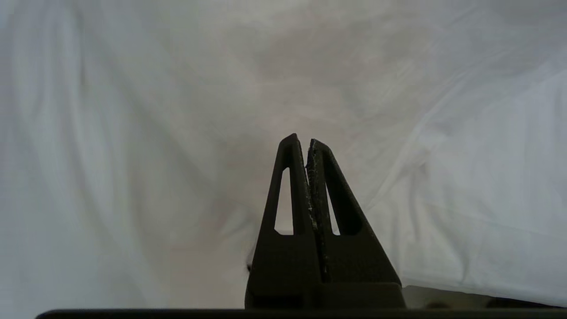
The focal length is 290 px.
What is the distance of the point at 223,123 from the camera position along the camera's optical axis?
21.5 cm

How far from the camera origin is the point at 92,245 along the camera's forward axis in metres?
0.20

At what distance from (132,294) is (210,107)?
0.15m

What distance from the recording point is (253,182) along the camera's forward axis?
0.21m

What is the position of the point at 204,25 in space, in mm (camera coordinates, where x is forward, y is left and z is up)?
(218, 61, 104)

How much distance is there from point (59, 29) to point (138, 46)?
72mm

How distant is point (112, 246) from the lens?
19.9cm

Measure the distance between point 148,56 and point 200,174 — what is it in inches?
4.12

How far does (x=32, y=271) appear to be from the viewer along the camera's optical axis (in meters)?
0.20

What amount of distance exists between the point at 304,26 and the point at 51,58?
0.668 ft

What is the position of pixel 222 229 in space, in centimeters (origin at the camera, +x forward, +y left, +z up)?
(20.5, 4.5, -5.0)

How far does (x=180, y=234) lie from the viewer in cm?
19.8

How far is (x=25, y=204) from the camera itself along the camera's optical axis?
0.20 m

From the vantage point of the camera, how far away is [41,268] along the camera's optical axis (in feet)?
0.65

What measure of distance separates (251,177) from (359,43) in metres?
0.13

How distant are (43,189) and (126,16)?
14.6 cm

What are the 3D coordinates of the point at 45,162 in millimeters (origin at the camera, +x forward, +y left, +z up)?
(201, 171, -1)

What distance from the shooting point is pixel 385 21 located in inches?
8.21
